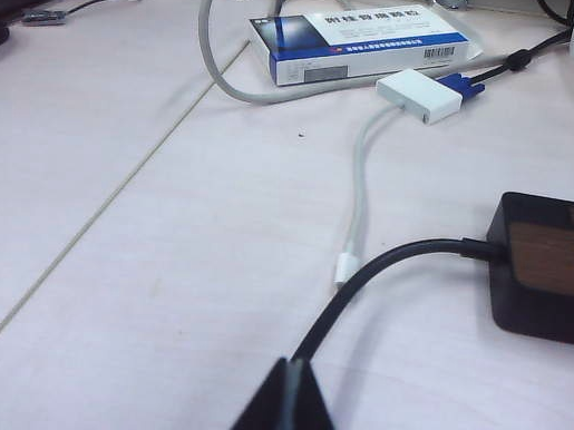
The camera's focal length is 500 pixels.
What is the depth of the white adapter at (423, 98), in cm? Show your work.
True size ≈ 6.2 cm
Edges: (385, 78), (451, 113)
Apparent size = √((451 − 385)² + (113 − 78)²) = 75 px
Distance from the camera = focal length × true size / apparent size = 500 × 6.2 / 75 = 41.3 cm
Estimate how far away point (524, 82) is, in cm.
46.2
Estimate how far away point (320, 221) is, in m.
0.30
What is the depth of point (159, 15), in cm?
53.0
